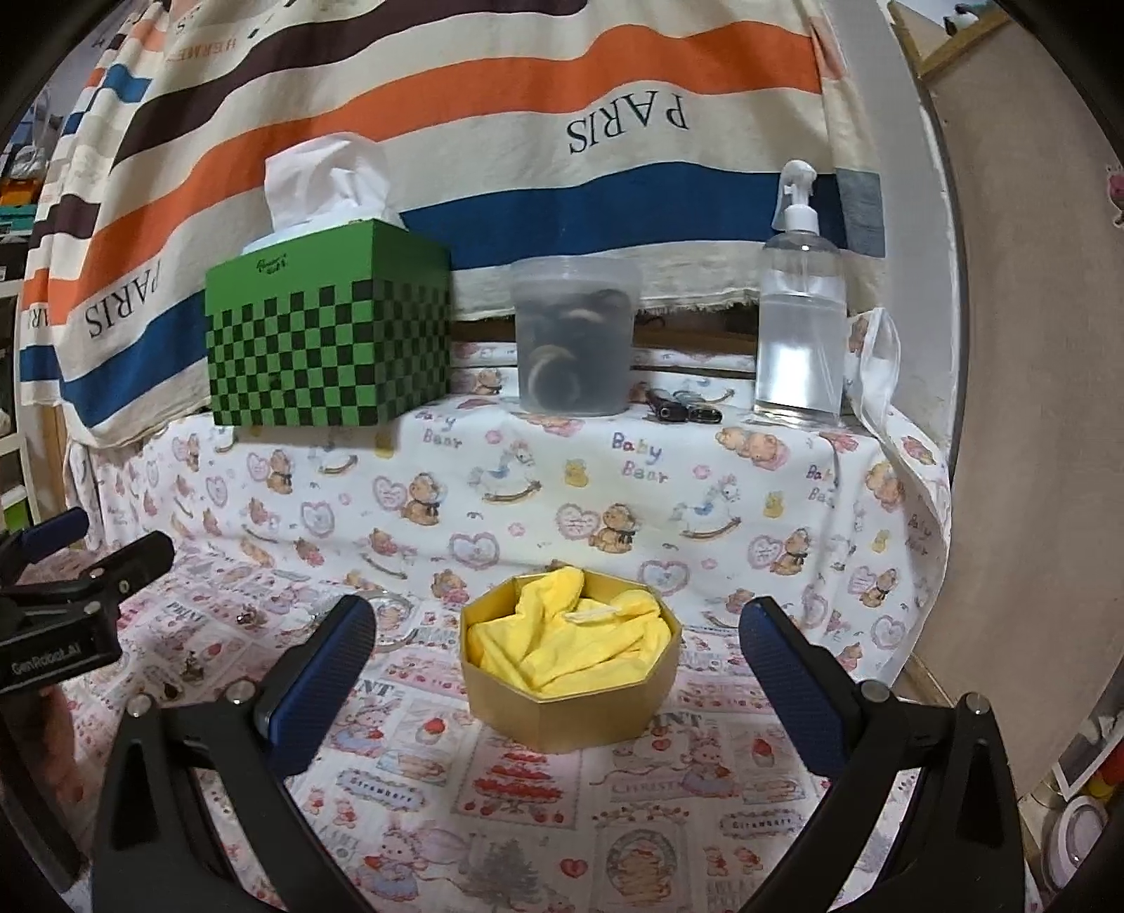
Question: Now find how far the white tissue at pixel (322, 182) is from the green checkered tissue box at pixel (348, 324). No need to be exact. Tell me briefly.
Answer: Approximately 17 cm.

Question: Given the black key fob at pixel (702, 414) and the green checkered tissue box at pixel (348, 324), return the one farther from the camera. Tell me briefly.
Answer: The black key fob, I'd say.

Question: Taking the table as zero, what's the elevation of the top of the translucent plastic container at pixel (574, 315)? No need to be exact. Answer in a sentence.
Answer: Its top is 24 cm up.

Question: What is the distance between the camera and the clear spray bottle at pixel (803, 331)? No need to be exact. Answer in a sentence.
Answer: That's 26 cm.

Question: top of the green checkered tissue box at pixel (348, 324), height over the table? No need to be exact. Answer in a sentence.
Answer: It reaches 26 cm.

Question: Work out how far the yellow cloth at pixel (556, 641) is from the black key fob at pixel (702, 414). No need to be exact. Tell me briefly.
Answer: About 17 cm, straight-line.

